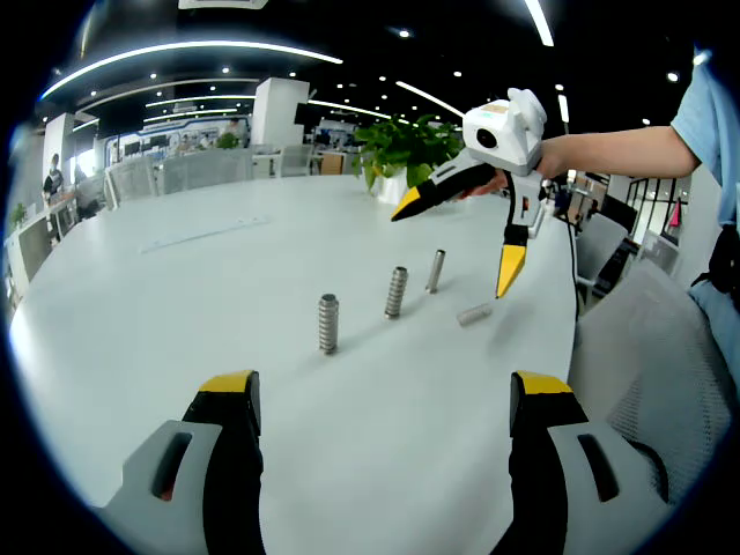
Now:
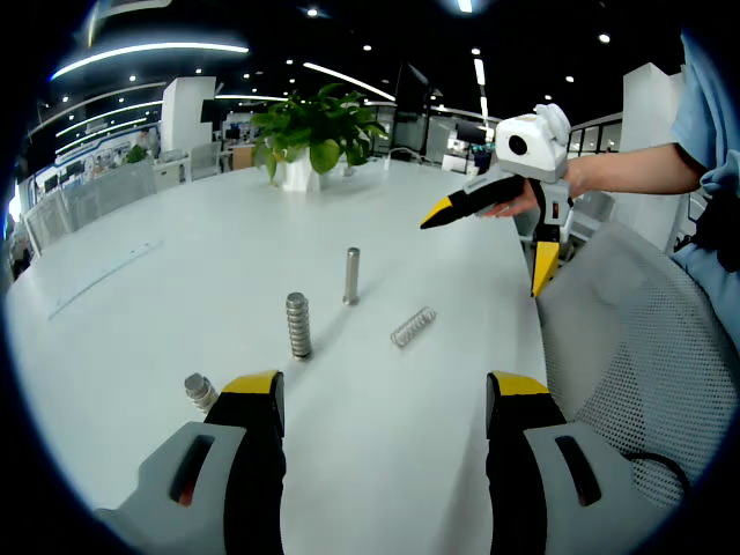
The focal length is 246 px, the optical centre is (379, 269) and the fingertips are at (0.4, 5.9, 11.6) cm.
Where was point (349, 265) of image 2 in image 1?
[436, 262]
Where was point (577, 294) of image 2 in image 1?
[608, 322]
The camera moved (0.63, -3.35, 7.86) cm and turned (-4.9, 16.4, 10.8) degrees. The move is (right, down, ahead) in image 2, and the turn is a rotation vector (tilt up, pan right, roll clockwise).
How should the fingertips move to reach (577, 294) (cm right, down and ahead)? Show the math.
Match in image 1: (608, 322)
Lens distortion: too large to triangulate
Estimated depth ≈ 22.0 cm
Right of the camera ≈ 23.5 cm
Down from the camera ≈ 2.9 cm
From the fingertips = (right, down, depth) - fingertips = (23.5, 2.9, 22.0) - (0.4, 5.9, 11.6) = (23.1, -3.0, 10.4) cm
Would closing now pinch that exact spot? no
